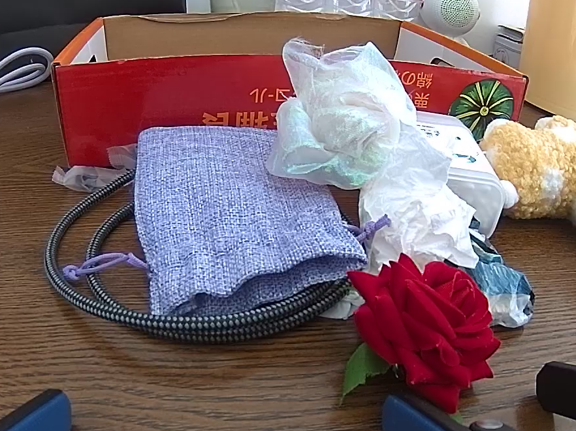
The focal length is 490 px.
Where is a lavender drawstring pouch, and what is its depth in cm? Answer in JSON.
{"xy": [232, 237], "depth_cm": 19.5}
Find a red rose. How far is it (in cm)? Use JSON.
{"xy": [425, 322], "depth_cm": 14.2}
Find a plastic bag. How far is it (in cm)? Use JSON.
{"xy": [349, 110], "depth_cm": 20.2}
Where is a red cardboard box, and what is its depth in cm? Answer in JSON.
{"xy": [127, 74], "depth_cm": 26.6}
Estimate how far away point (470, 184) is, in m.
0.218
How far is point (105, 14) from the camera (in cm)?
47.0
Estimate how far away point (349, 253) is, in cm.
17.6
